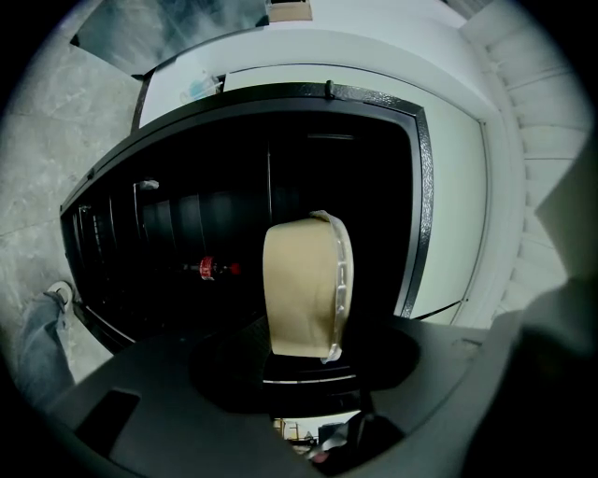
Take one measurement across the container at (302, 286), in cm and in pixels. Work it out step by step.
Actual size ≈ 5.1 cm
Edges: (263, 286), (352, 286)
Size in the image = 352 - 263 = 89 px
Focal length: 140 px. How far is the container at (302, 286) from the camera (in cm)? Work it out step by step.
Distance from the camera = focal length * actual size / size in the image = 140 * 5.1 / 89 = 8.0 cm
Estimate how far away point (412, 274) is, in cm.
13.2
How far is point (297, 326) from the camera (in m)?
0.079
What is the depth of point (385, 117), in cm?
9.8
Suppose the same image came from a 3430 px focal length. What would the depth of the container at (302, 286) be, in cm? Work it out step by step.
Distance from the camera = focal length * actual size / size in the image = 3430 * 5.1 / 89 = 196.6 cm
